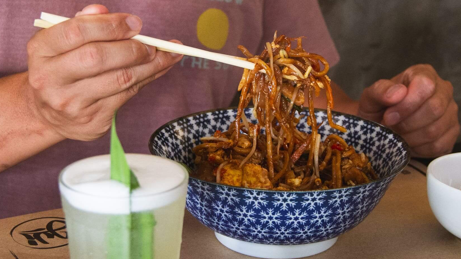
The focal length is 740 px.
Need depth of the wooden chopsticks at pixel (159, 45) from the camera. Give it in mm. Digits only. 625
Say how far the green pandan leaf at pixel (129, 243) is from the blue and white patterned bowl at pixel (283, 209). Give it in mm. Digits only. 127
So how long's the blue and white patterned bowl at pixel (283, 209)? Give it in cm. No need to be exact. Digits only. 18
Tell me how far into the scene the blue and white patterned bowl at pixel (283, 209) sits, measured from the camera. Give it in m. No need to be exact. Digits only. 0.54
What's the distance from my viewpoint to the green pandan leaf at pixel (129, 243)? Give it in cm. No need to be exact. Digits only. 46
